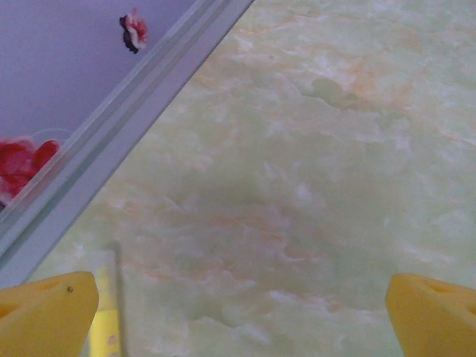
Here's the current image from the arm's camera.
Operator: Operator check: the wall rail at (x=134, y=111) left or right of TCP? Answer in a sentence.
Robot: To reach the wall rail at (x=134, y=111), the hand has to go left.
Operator: Tell me the distance from the camera to the wall rail at (x=134, y=111). Answer in a sentence.
Robot: Measured from the camera, the wall rail at (x=134, y=111) is 255 mm away.
